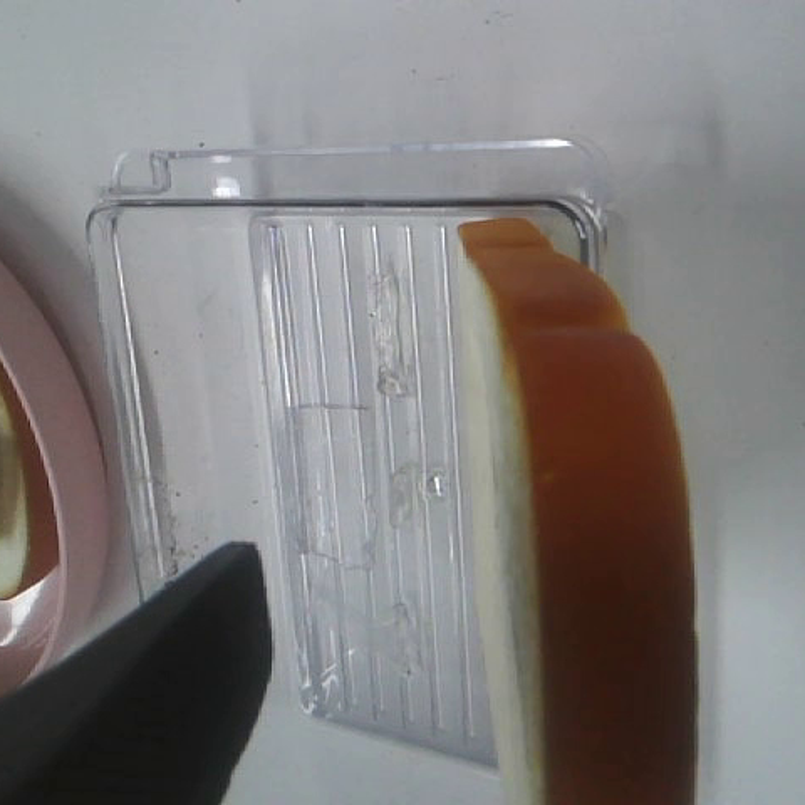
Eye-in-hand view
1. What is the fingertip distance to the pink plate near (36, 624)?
29.0 cm
